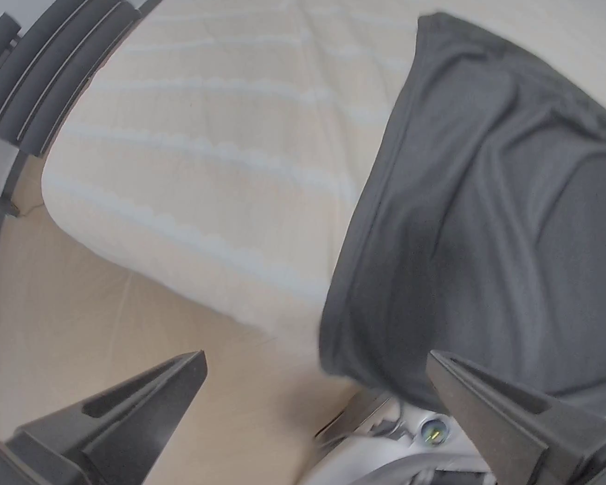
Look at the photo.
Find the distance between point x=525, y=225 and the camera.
Depth: 142 millimetres.

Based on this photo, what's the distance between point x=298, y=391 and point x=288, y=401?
Roughly 39 millimetres in a straight line.

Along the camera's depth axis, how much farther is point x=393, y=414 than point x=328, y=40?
It's 95 millimetres deeper.

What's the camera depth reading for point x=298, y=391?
The camera is 595 millimetres from point x=298, y=391.

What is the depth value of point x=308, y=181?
181 millimetres from the camera.

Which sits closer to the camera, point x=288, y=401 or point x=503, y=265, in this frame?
The closer one is point x=503, y=265.

